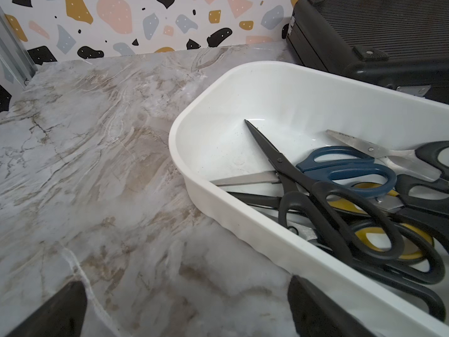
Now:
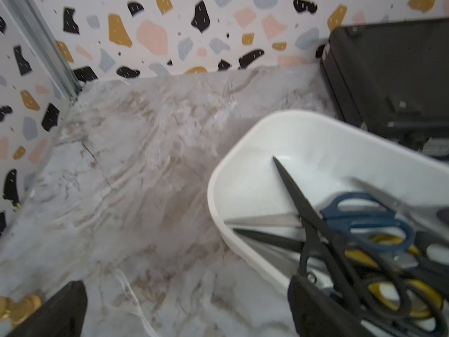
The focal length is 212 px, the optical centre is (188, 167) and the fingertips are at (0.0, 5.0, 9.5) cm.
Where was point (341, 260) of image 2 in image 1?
[324, 206]
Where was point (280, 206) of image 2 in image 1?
[255, 166]
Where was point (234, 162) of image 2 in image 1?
[201, 116]
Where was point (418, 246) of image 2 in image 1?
[401, 189]
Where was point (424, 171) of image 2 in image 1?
[400, 108]
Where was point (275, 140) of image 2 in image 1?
[245, 98]
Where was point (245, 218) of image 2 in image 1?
[218, 180]
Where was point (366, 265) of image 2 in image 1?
[351, 213]
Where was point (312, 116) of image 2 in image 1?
[281, 64]
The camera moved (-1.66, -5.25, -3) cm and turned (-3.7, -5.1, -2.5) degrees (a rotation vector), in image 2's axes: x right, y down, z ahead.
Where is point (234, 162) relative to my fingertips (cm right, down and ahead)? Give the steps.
Match in image 1: (201, 116)
Lens distortion: small
With the camera's turn undone = (201, 116) rotated by (3.7, 5.1, 2.5) degrees = (223, 102)
Parallax in y = 102 - 162 = -60 px
Pixels from centre = 102 - 167 = -65 px
Depth = (focal length · move down - pixels from centre · move ahead) / parallax = (212 · (-5.25) - (-65) · (-3)) / (-60) = (-1113 - 195) / (-60) = -1308 / (-60) = 21.8 cm
Right of the camera = (x - centre x) · depth / focal length = (234 - 188) · 21.8 / 212 = 4.7 cm
Down from the camera = (y - centre y) · depth / focal length = (162 - 167) · 21.8 / 212 = -0.5 cm
Offset = (right, down, depth) - fingertips = (4.7, -0.5, 21.8) - (0.0, 5.0, 9.5) = (4.7, -5.5, 12.3) cm
Between the fingers? no
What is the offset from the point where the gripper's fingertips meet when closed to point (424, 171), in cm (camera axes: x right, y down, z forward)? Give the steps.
Match in image 1: (400, 108)
Lens distortion: small
With the camera's turn undone = (400, 108) rotated by (3.7, 5.1, 2.5) degrees = (450, 97)
Parallax in y = 97 - 171 = -74 px
Pixels from centre = 97 - 167 = -70 px
Depth = (focal length · move down - pixels from centre · move ahead) / parallax = (212 · (-5.25) - (-70) · (-3)) / (-74) = (-1113 - 210) / (-74) = -1323 / (-74) = 17.9 cm
Right of the camera = (x - centre x) · depth / focal length = (424 - 188) · 17.9 / 212 = 19.9 cm
Down from the camera = (y - centre y) · depth / focal length = (171 - 167) · 17.9 / 212 = 0.3 cm
Offset = (right, down, depth) - fingertips = (19.9, 0.3, 17.9) - (0.0, 5.0, 9.5) = (19.9, -4.7, 8.4) cm
Between the fingers? no
